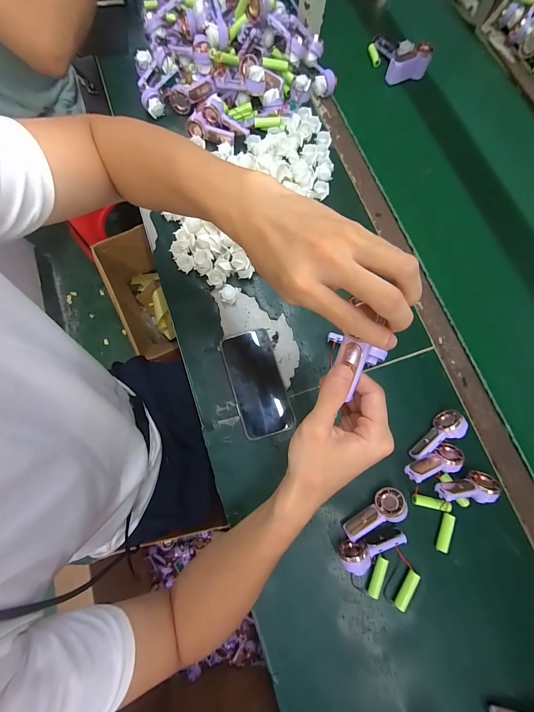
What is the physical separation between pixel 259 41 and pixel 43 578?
2.825ft

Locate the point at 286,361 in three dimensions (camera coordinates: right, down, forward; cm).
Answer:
(3.0, 0.9, 46.3)

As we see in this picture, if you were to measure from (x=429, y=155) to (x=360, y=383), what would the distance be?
58.9 cm

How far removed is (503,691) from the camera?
13.75 inches

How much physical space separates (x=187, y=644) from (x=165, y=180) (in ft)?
1.477

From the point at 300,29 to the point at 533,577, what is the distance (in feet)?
3.130

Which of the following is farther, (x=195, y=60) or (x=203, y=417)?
(x=195, y=60)

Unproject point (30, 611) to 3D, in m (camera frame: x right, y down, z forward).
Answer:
(-0.178, 0.192, 0.208)

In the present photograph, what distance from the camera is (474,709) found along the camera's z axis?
347 mm

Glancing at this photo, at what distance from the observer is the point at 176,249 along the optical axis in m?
0.490

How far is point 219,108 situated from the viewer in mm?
526

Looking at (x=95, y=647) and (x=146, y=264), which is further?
(x=146, y=264)

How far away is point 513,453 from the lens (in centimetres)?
42.7

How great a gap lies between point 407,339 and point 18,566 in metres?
0.534

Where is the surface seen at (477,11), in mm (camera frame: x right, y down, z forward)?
(463, -759, 643)

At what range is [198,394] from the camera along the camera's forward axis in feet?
1.486

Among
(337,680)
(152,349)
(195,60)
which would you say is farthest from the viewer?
(152,349)

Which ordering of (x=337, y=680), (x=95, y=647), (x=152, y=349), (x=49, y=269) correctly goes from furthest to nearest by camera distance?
1. (x=49, y=269)
2. (x=152, y=349)
3. (x=337, y=680)
4. (x=95, y=647)

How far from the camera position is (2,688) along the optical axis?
6.71 inches

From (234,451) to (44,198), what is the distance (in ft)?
1.198

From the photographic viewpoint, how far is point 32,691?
0.182 metres

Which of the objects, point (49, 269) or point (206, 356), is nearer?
point (206, 356)

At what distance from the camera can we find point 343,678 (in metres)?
0.360
